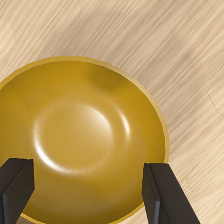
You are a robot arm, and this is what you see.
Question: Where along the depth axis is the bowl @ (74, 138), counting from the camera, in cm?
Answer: It's 19.5 cm away.

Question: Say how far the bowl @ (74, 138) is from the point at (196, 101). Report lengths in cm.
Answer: Best guess: 10.3 cm.

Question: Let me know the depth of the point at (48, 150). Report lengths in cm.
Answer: I'd say 19.7 cm.

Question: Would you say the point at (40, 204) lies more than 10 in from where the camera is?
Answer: no

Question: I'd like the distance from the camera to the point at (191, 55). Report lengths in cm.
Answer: I'd estimate 18.1 cm.

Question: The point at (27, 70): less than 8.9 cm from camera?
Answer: no

